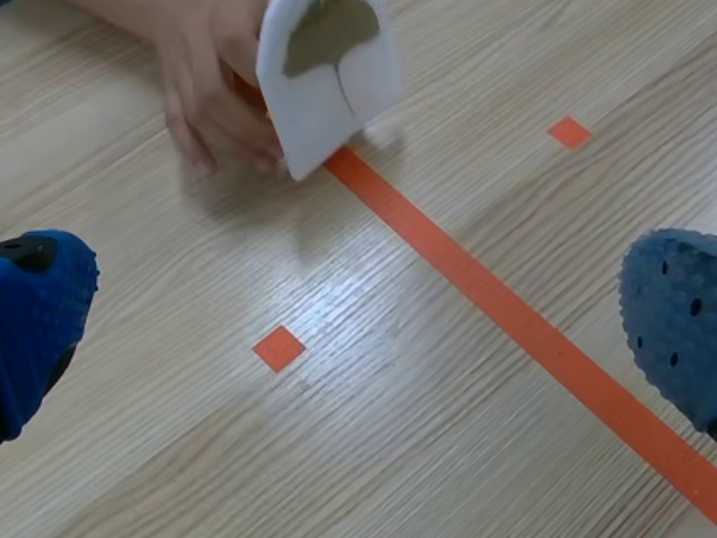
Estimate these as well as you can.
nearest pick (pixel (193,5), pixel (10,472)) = pixel (10,472)
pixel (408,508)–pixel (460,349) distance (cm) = 8.1
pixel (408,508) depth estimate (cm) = 30.0
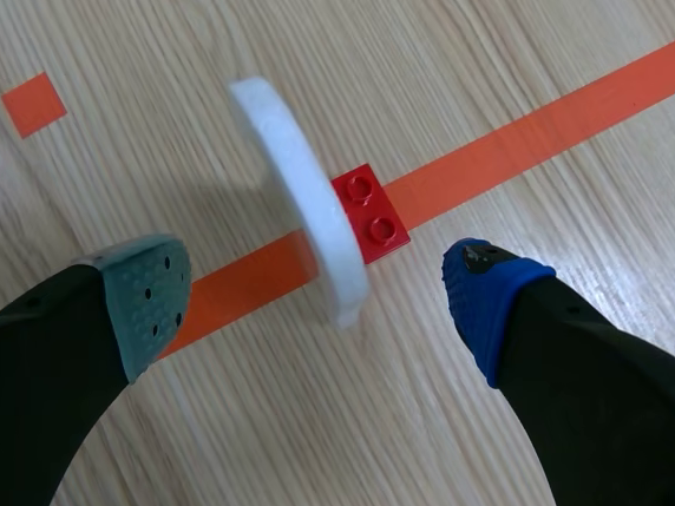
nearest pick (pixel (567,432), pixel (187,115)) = pixel (567,432)
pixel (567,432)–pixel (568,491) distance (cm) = 1.1
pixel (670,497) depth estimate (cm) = 6.0
